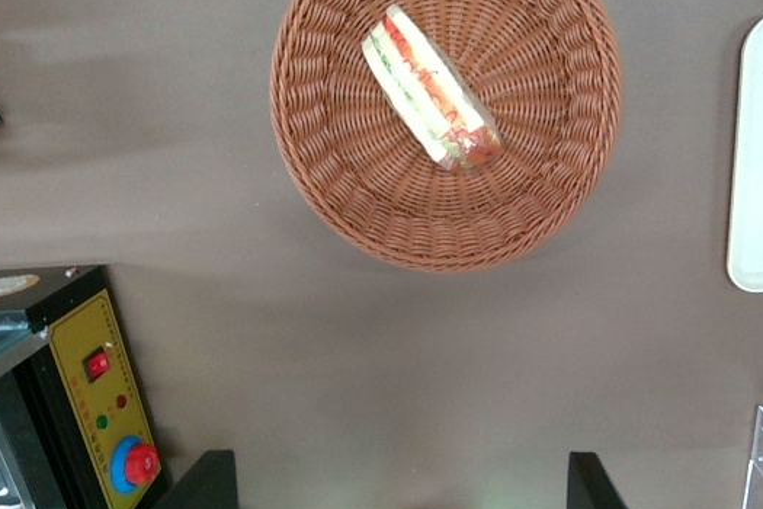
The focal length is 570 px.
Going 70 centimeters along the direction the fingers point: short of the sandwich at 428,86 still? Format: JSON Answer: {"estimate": false}
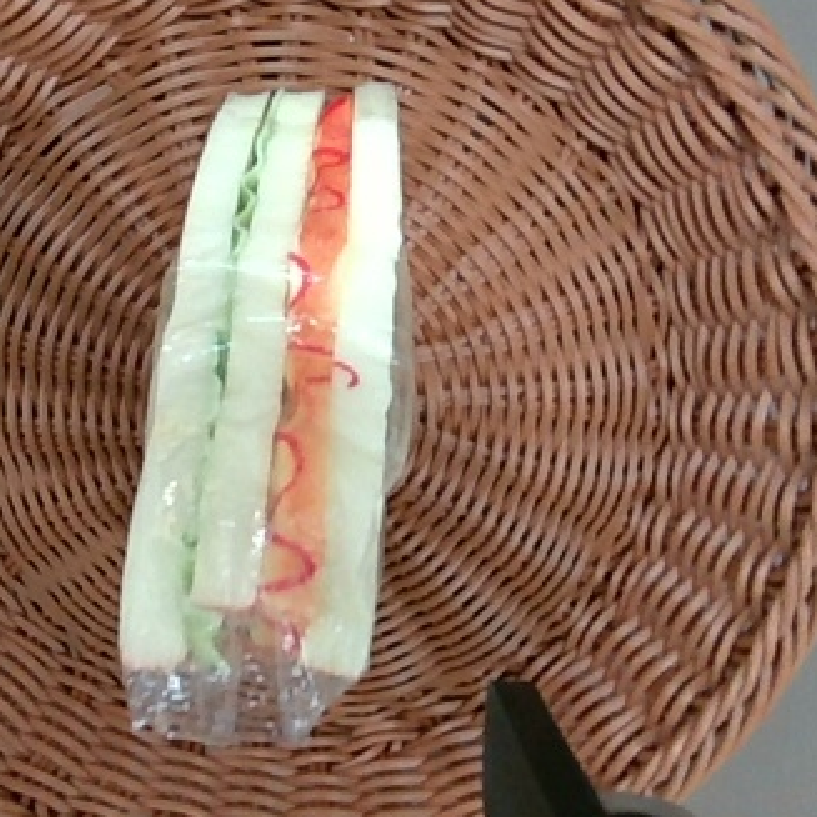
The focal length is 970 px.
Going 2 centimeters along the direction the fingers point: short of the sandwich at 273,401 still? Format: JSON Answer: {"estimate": true}
